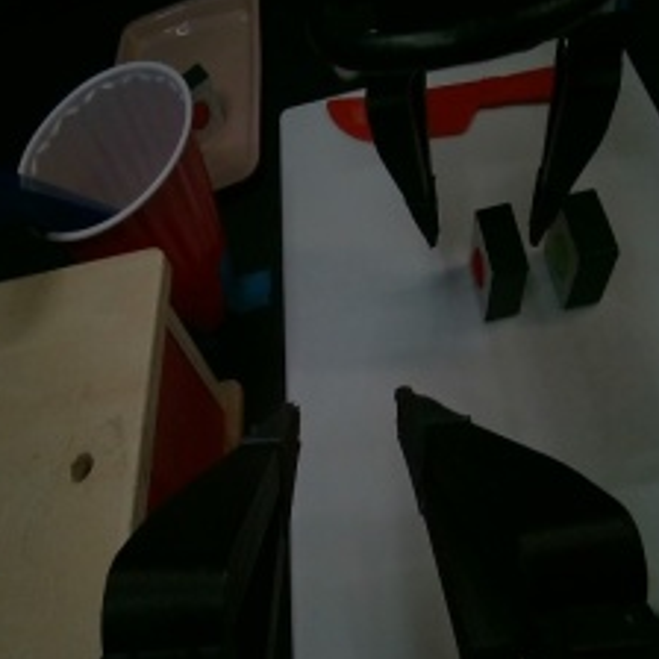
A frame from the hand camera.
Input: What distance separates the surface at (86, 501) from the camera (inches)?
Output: The surface at (86, 501) sits about 6 inches away.
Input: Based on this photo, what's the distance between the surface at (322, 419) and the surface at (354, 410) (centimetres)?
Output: Roughly 2 centimetres.
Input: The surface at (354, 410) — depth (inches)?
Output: Roughly 11 inches from the viewpoint.
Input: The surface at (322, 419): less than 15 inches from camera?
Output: yes
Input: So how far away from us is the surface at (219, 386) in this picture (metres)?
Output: 0.28 metres, roughly.
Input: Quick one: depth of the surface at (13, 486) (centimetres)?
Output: It's 16 centimetres away.
